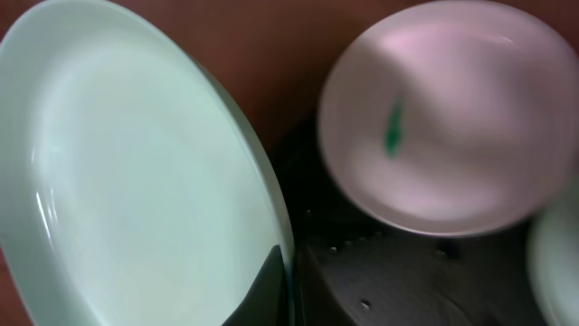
For the log: distance between point x=78, y=206 and the round black tray seen at x=408, y=281?
Approximately 23.0 cm.

Find the depth of the round black tray seen at x=408, y=281.
Approximately 23.2 cm.

quick check: point x=460, y=299 or point x=105, y=85 closer to cam?
Point x=105, y=85.

What's the camera's distance to point x=389, y=119?
Approximately 25.4 cm.

